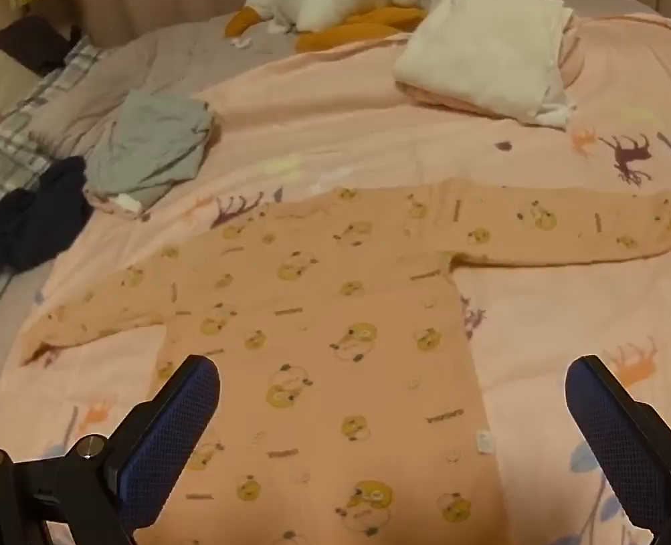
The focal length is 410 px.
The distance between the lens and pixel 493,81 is 20 in.
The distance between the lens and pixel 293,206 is 21 in.
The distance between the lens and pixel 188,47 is 43 in.
